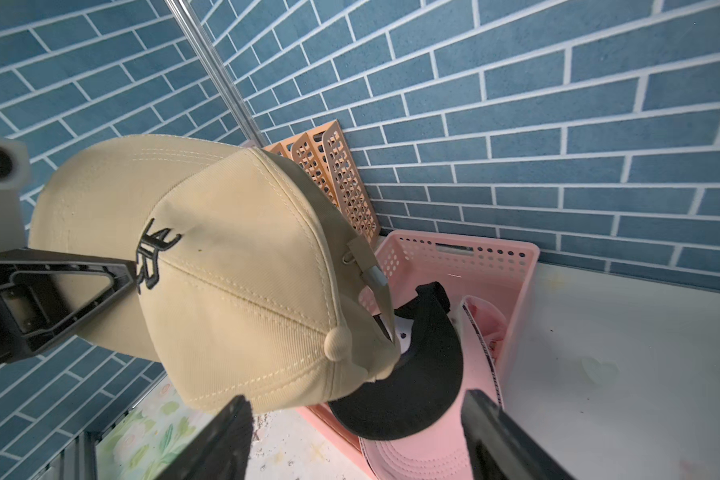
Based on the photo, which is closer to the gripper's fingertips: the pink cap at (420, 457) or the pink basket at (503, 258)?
The pink cap
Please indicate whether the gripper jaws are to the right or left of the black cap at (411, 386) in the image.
Left
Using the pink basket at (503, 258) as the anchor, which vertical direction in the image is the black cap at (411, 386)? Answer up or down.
Down
